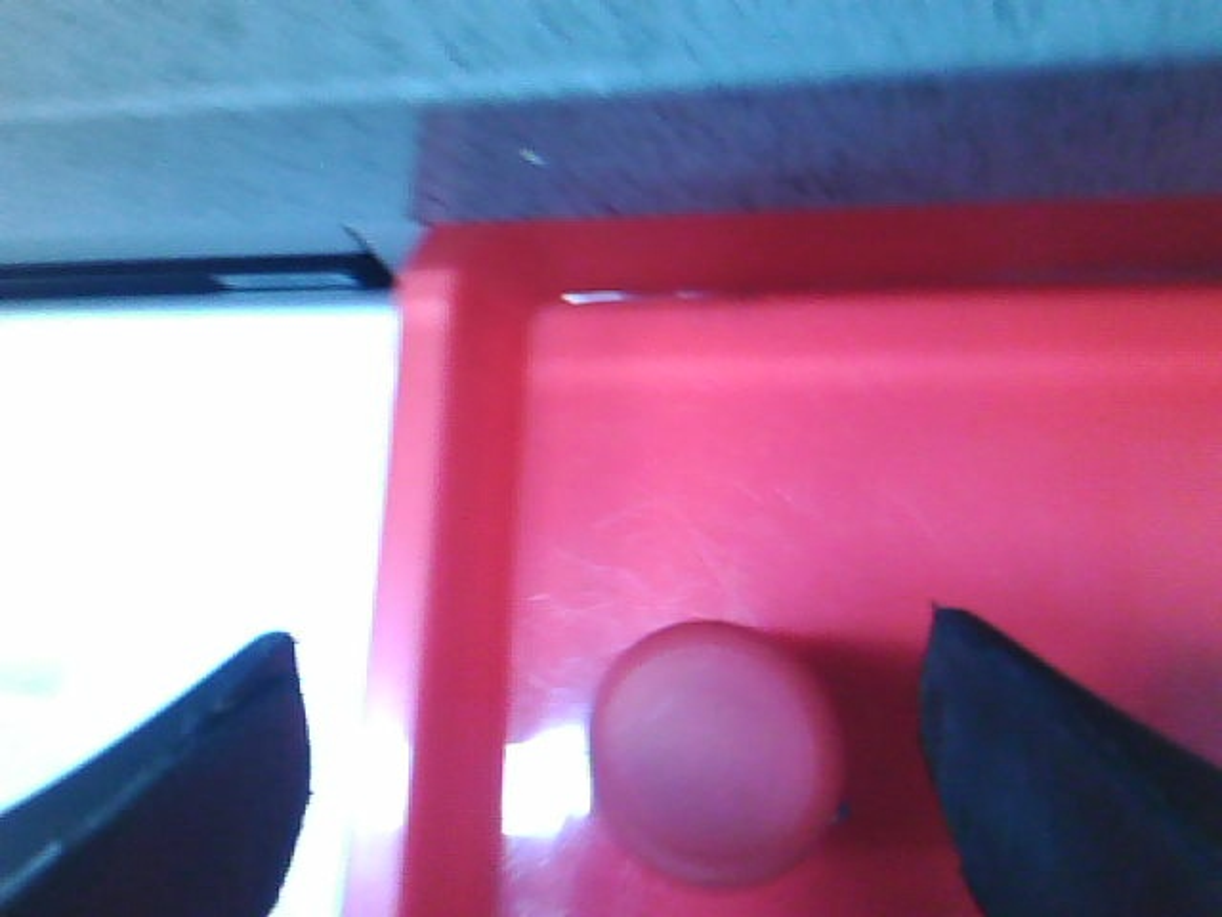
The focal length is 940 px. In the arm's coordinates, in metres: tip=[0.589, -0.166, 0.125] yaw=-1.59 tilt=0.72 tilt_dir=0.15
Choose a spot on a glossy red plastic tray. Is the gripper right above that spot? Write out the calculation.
Glossy red plastic tray: pixel (457, 575)
Where the gripper would land: (654, 709)
Offset right in the image: about -0.050 m
Offset up in the image: about 0.033 m
Image right, in the arm's axes = (cos(yaw), sin(yaw)) = (cos(-1.59), sin(-1.59)) = (-0.019, -1.000)
Image up, in the arm's axes = (-sin(yaw), cos(yaw)) = (1.000, -0.019)
Move = offset right * image right + offset up * image up = -0.050 * (-0.019, -1.000) + 0.033 * (1.000, -0.019) = (0.034, 0.049) m
Target = tip + move = (0.589, -0.166) + (0.034, 0.049) = (0.623, -0.117) m
Length of the move = sqrt(0.034^2 + 0.049^2) = 0.060 m
Lined up (within 0.02 m)? 0.060 >= 0.02, so no
